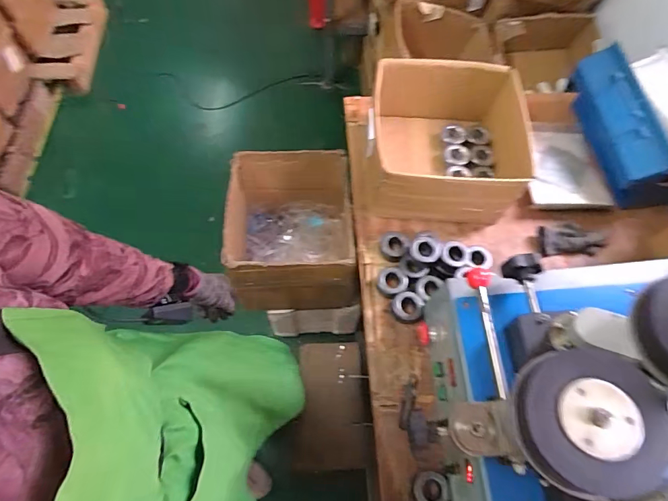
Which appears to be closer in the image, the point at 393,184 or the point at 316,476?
the point at 393,184

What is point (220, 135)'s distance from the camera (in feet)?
6.15

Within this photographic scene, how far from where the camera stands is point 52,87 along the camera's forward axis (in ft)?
5.92

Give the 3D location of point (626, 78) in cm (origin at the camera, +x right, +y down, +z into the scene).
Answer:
(65.8, -38.7, 92.1)

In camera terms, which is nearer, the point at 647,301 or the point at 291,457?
the point at 647,301

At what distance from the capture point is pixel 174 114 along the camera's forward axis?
1896 millimetres

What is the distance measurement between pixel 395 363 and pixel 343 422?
1.969 feet

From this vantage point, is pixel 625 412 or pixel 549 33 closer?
pixel 625 412

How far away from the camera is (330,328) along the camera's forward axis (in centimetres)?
142.2

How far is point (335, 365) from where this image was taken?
1394 mm

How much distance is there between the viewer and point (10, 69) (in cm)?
164.9

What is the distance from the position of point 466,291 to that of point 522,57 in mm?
1112

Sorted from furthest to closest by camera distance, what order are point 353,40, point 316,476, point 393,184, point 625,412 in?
point 353,40, point 316,476, point 393,184, point 625,412

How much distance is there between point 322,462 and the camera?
1.27 meters

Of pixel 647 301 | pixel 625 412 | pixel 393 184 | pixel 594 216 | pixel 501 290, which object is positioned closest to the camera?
pixel 625 412

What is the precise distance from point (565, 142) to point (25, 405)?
120.6 centimetres

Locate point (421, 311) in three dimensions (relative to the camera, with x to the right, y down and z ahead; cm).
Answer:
(17.7, 12.4, 83.0)

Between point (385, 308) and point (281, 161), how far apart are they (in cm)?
46.7

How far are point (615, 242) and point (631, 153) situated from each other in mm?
223

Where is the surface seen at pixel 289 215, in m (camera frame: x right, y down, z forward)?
(-0.133, -0.105, 1.235)

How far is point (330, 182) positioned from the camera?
44.40 inches

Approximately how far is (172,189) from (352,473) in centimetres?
139.0

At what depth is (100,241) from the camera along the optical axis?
0.46 metres
